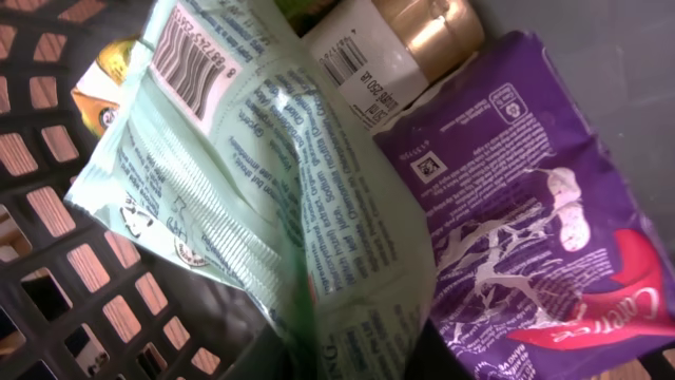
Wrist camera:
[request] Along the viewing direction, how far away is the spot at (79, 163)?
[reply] 197 mm
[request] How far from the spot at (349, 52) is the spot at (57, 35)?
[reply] 153 mm
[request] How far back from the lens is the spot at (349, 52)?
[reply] 127 mm
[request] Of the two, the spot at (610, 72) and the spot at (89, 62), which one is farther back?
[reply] the spot at (89, 62)
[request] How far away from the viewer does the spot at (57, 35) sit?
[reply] 169 mm
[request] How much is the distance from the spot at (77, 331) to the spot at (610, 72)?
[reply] 289 mm
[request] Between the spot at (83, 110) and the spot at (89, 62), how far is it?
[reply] 57 mm
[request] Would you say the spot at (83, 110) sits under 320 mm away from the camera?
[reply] yes
